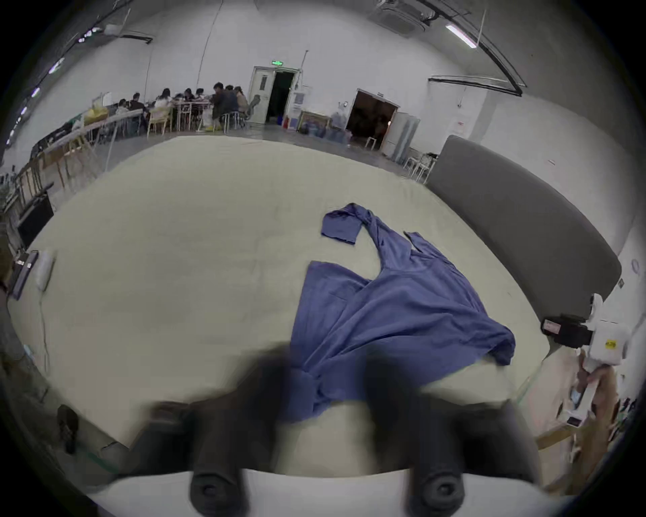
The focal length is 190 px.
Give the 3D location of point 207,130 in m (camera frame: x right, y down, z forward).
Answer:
(-2.687, -2.978, 3.239)

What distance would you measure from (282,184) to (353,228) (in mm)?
285

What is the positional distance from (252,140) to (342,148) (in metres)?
4.533

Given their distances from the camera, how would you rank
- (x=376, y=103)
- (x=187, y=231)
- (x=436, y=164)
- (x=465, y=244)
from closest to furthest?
1. (x=187, y=231)
2. (x=465, y=244)
3. (x=436, y=164)
4. (x=376, y=103)

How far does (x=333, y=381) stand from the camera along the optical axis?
8.34 inches

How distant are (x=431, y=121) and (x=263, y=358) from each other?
354.19 inches

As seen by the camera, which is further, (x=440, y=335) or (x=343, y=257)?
(x=343, y=257)

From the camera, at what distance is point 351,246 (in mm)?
438

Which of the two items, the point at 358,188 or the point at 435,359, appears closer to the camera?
the point at 435,359

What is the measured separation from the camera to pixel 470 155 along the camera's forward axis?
3.003 feet

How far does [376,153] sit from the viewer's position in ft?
20.120

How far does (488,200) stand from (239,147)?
1.439 metres

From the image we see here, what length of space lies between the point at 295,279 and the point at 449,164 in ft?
4.820

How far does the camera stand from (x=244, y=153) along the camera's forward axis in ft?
2.555

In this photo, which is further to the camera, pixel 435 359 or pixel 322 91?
pixel 322 91

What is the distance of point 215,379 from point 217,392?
0.016 m

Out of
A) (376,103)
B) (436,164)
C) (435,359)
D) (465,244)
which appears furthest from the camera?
(376,103)

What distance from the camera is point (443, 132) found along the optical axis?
586.9 centimetres

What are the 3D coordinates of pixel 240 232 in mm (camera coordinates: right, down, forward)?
(-172, -56, 373)

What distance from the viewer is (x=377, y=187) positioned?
86.9 cm

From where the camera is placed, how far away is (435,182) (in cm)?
127.2

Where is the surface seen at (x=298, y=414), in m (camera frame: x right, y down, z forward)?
(-0.029, 0.181, 0.175)

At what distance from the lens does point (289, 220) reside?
0.450m
